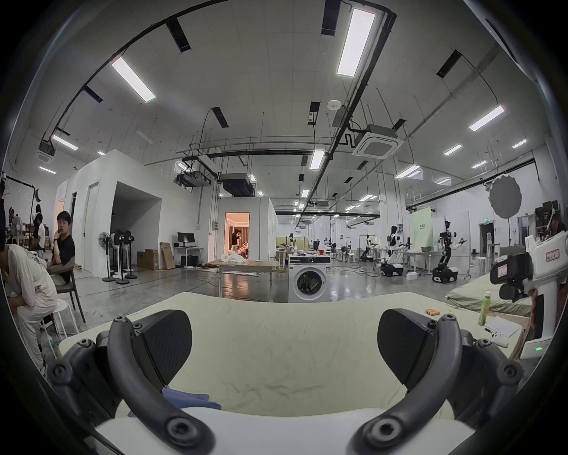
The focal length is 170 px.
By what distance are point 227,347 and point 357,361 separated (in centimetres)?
52.3

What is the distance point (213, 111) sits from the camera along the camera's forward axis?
14.946ft

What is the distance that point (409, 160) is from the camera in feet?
22.292

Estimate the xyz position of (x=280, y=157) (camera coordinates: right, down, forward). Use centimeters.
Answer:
(-19.5, -357.4, 808.2)

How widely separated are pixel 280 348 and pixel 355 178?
1025.5cm

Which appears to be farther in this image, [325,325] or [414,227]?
[414,227]

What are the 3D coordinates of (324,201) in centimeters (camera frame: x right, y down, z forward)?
(219.7, -140.9, 885.2)

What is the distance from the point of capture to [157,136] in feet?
17.176

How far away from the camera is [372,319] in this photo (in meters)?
0.805

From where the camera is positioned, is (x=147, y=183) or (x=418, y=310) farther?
(x=147, y=183)

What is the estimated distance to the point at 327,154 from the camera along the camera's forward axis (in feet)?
15.364

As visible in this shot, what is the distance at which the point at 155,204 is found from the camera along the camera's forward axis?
4597 mm

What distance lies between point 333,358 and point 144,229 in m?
6.445

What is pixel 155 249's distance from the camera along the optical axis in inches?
174.25

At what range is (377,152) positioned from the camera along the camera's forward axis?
11.827 ft

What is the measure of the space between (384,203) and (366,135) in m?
4.850

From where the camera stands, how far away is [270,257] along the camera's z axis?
7424 mm

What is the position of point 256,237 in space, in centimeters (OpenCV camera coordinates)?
(-122.1, 40.6, 729.8)

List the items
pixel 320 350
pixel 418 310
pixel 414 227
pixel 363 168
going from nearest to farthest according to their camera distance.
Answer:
pixel 320 350
pixel 418 310
pixel 414 227
pixel 363 168

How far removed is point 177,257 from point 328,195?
27.401ft

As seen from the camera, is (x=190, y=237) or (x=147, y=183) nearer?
(x=147, y=183)

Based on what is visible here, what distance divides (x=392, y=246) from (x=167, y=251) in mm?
7328

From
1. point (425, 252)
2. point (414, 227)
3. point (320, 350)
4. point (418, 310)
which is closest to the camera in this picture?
point (320, 350)
